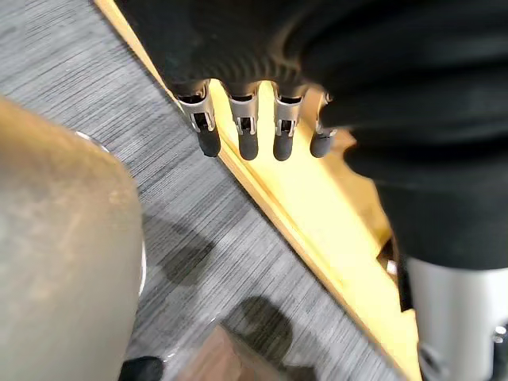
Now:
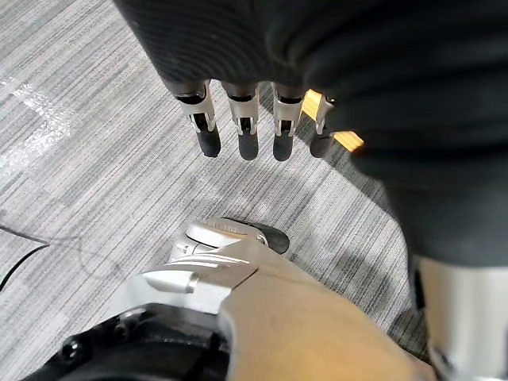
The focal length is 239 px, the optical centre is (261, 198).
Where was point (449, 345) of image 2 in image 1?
on the gripper
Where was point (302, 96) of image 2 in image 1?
on the gripper
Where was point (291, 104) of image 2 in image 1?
on the gripper
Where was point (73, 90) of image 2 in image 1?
out of view
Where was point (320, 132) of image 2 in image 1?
on the gripper
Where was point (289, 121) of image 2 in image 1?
on the gripper
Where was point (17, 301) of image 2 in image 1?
out of view
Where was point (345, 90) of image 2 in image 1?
on the gripper
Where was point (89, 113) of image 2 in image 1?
out of view
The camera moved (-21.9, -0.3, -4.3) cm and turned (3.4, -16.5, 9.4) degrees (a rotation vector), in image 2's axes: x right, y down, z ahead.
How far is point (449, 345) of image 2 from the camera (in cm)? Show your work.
Same point in image 1: it moves with the camera, so can't triangulate
Depth by eye ≈ 6.9 cm
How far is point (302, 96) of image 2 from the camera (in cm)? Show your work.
Same point in image 1: it moves with the camera, so can't triangulate
Depth by eye ≈ 11.7 cm
